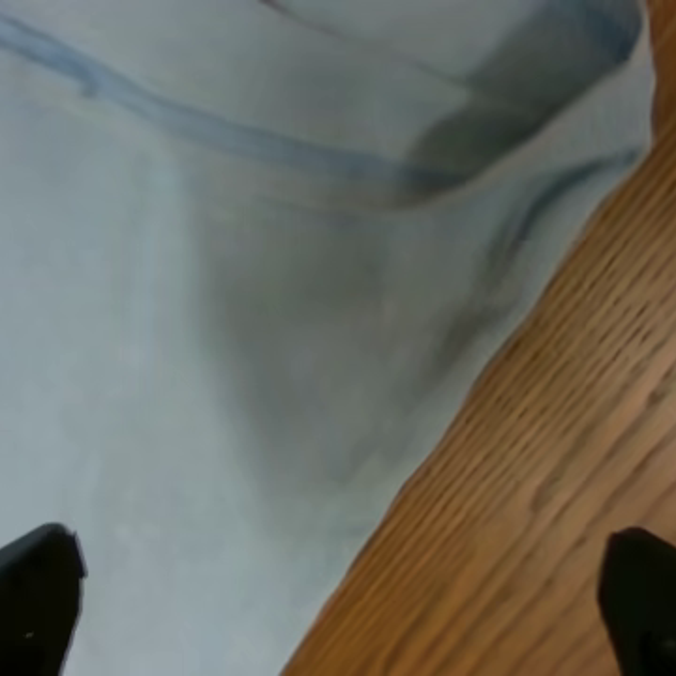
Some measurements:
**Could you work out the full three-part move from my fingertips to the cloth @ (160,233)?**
left by 4.8 cm; up by 2.8 cm; forward by 8.7 cm

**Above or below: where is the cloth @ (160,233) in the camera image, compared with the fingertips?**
above

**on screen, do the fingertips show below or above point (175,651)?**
above

